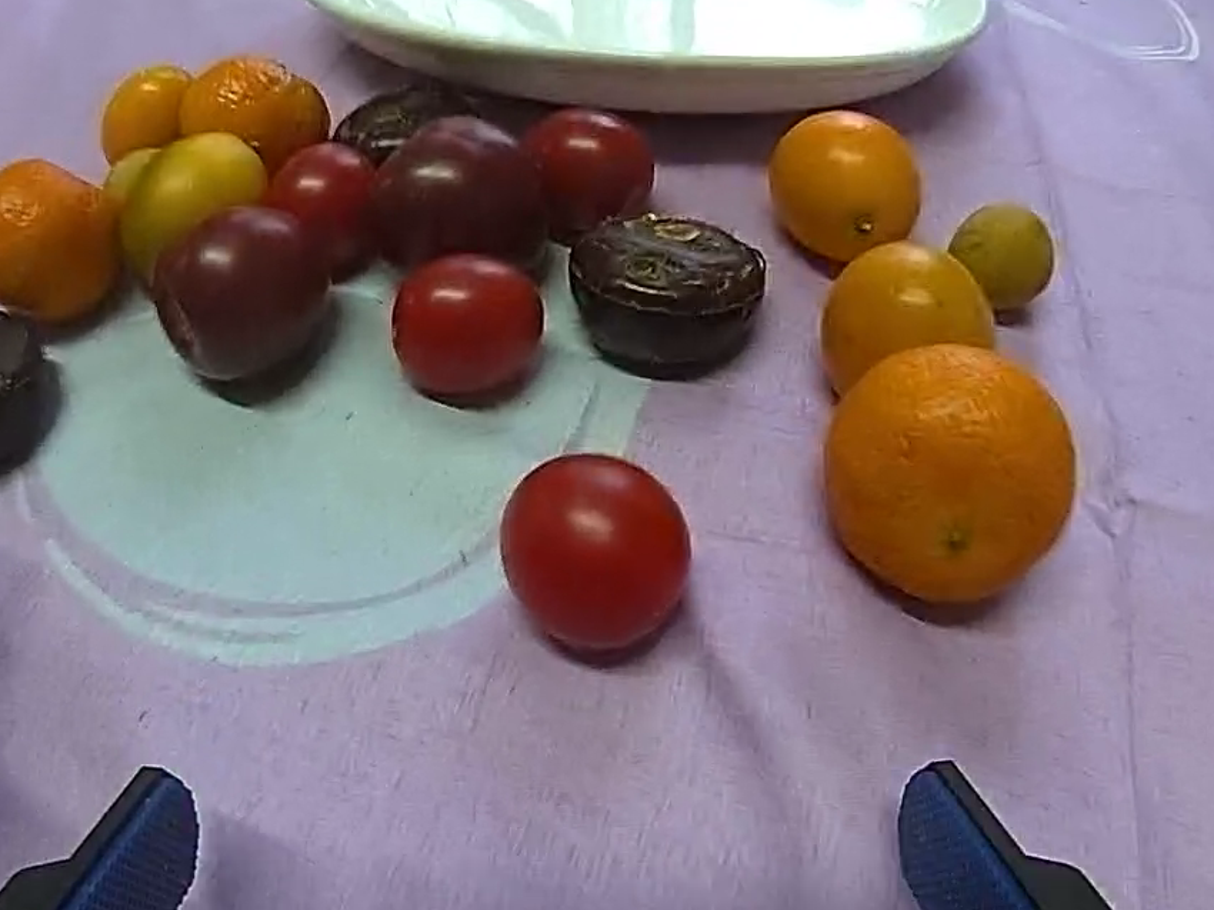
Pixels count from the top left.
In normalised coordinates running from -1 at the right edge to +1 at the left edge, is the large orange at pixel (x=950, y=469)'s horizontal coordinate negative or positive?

negative

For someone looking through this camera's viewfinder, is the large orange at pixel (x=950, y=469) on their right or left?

right

